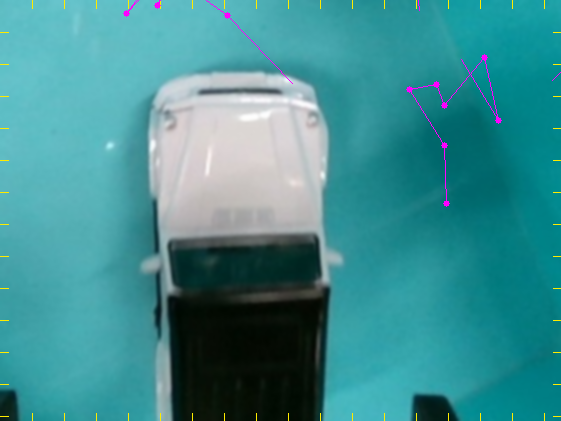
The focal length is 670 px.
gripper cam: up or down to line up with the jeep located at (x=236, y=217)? up
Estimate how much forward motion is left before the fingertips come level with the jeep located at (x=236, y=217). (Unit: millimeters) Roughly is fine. approximately 25 mm
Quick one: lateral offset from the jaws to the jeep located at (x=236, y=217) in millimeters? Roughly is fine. right: 3 mm
